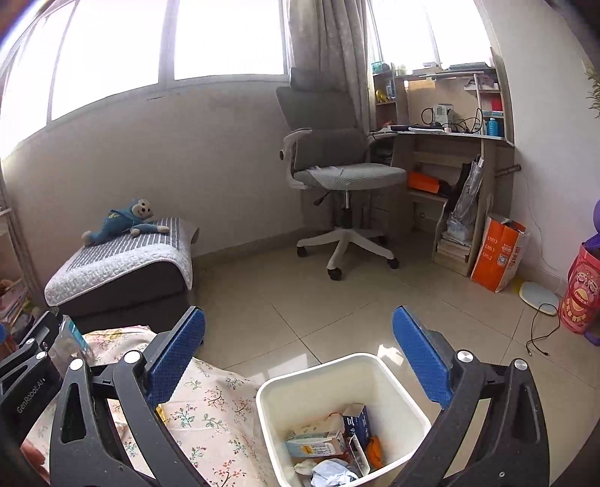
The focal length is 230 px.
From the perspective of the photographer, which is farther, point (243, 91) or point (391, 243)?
point (391, 243)

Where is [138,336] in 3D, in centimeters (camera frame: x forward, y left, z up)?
(40.5, 37.2, -21.0)

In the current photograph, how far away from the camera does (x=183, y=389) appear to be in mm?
305

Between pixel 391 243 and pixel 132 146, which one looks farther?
pixel 391 243

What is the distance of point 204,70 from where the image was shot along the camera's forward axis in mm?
930

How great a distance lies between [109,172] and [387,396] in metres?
1.391

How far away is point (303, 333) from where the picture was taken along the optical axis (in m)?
0.776

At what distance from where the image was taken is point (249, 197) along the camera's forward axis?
129.0 cm

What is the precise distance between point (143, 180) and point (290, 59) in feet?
3.617

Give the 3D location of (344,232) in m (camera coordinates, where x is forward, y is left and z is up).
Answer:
(1.223, -0.234, 0.070)

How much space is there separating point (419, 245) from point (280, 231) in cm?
89.1

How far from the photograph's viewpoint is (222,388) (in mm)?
344

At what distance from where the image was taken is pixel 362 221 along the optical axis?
1.500 metres

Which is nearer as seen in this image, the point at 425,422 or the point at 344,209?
the point at 425,422

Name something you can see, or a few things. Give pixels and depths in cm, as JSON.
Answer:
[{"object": "orange bag", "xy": [498, 255], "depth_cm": 75.3}, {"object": "office chair", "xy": [337, 175], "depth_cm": 86.3}, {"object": "white trash bin", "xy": [397, 386], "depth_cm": 29.0}]

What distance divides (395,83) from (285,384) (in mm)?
1791

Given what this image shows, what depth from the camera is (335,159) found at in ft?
3.933

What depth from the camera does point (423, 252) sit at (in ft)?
4.064
